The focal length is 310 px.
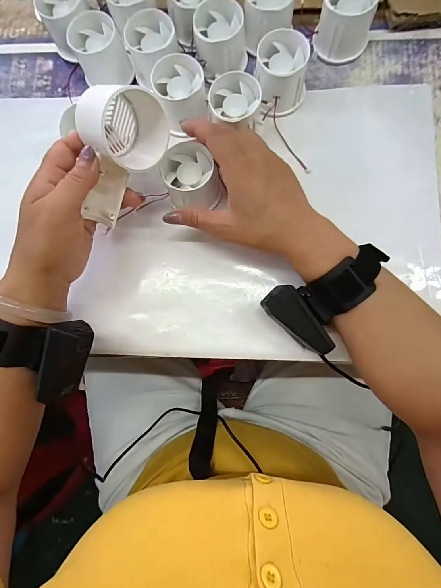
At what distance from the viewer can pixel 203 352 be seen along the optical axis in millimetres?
310

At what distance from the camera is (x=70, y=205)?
0.762 feet

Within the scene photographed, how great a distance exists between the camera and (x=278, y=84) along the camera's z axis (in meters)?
0.304

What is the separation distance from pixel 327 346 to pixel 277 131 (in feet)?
0.760

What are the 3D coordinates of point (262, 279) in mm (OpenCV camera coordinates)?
(43, -15, 313)

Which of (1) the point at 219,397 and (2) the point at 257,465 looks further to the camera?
(1) the point at 219,397

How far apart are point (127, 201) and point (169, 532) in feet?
0.858

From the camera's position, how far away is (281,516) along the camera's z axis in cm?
20.8

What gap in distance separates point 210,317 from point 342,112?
260 mm

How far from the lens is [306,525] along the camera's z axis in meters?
0.204

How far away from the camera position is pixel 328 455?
1.293 ft

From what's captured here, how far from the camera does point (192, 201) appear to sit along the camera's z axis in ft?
1.036

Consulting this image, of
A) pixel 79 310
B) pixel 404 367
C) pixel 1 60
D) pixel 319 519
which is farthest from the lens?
pixel 1 60

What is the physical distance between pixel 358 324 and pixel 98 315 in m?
0.246

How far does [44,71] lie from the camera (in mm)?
365

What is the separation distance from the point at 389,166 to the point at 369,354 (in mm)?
198

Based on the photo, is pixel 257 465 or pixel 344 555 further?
pixel 257 465

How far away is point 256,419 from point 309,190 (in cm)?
30.8

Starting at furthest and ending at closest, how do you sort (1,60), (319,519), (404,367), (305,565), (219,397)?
(219,397), (1,60), (404,367), (319,519), (305,565)

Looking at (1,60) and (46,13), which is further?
(1,60)

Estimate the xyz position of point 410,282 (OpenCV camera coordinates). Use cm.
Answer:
(18.9, -1.2, 30.3)

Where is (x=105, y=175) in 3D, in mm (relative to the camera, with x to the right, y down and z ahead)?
(-106, -109, 281)

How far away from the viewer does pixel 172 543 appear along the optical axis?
197 mm
